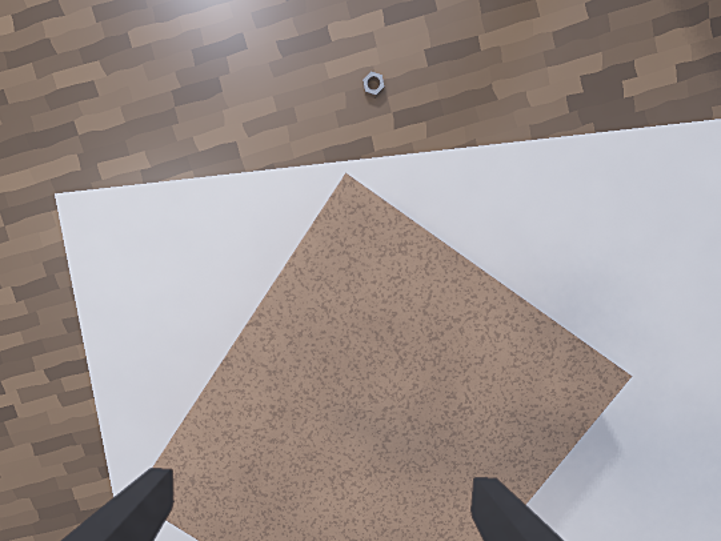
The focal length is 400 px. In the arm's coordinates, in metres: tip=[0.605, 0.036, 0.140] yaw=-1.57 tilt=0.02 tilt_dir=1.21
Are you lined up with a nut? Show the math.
Nut: at (373, 77)
Going straight down, the gripper lands at: (330, 385)
Error right in the picture ≈ 0.020 m
Error up in the picture ≈ 0.195 m
Picture right, in the arm's axes = (cos(yaw), sin(yaw)) = (cos(-1.57), sin(-1.57)) = (0.001, -1.000)
Picture up, in the arm's axes = (-sin(yaw), cos(yaw)) = (1.000, 0.001)
Move = error right × picture right + error up × picture up = 0.020 × (0.001, -1.000) + 0.195 × (1.000, 0.001) = (0.195, -0.020) m
New position = tip + move = (0.605, 0.036) + (0.195, -0.020) = (0.800, 0.016) m
Distance to move = √(0.195² + (-0.020)²) = 0.196 m
Lined up (within 0.02 m)? 0.196 ≥ 0.02, so no
